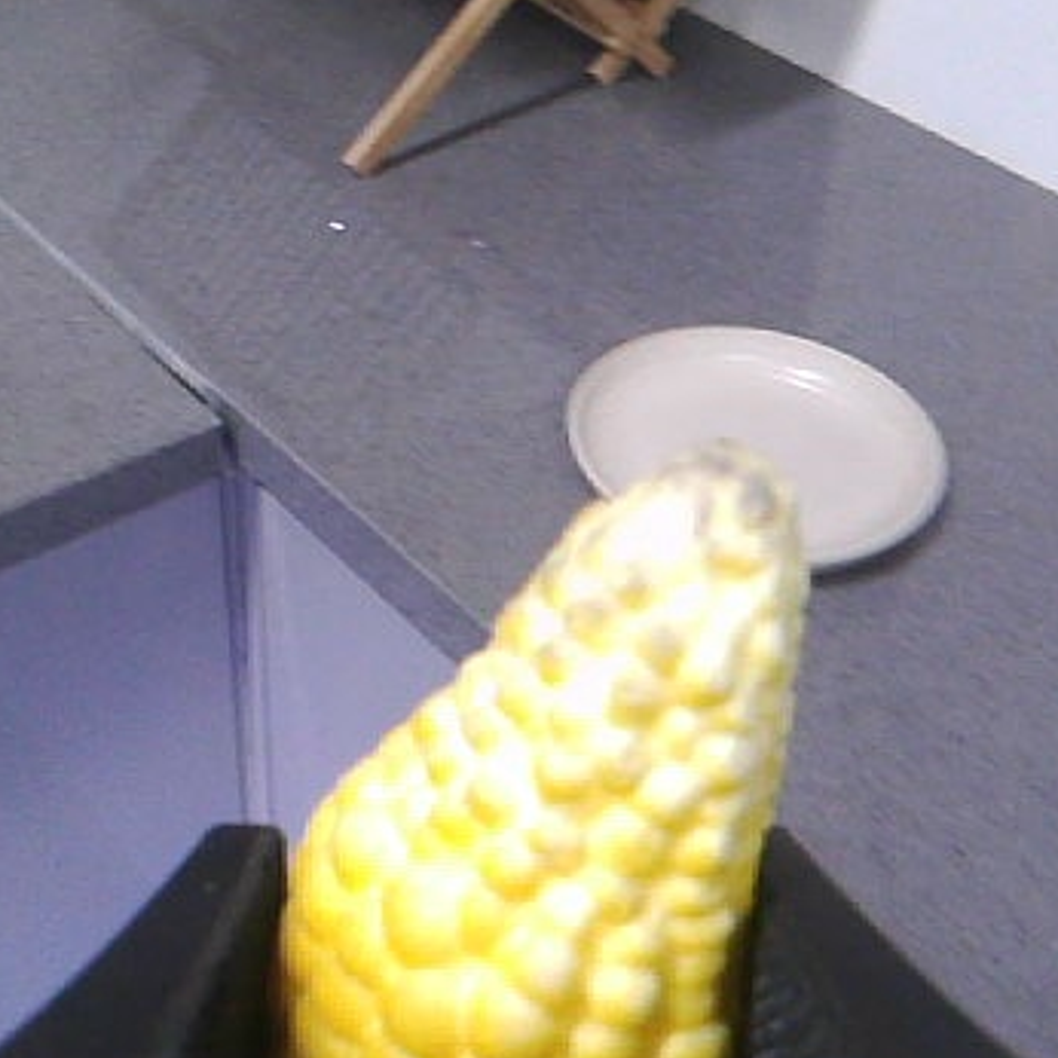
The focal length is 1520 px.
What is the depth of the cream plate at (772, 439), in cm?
82.2
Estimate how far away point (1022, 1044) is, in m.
0.595
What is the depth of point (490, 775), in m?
0.103
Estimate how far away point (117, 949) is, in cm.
9.8
